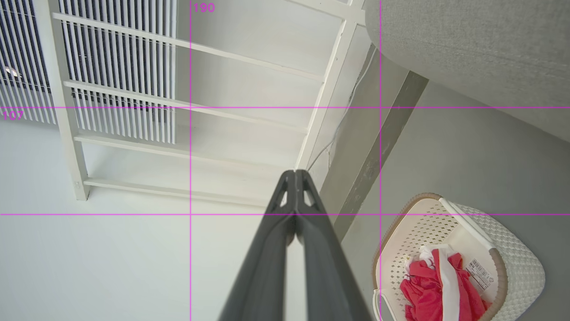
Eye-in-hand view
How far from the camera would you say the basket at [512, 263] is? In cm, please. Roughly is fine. 29 cm
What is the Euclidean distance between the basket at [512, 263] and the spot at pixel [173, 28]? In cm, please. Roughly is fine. 93 cm
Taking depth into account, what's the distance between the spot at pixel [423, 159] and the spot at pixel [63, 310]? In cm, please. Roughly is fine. 136 cm
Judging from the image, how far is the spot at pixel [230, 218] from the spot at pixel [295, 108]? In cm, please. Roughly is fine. 58 cm
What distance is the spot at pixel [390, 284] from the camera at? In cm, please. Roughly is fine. 53 cm
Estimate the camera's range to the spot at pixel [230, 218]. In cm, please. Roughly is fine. 103 cm
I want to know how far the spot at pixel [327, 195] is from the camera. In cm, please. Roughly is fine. 105 cm
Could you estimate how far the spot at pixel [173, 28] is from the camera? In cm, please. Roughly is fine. 68 cm
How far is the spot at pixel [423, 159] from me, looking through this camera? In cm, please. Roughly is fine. 62 cm
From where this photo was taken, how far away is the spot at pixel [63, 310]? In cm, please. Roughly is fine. 82 cm
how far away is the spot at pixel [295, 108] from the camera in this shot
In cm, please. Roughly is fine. 107 cm
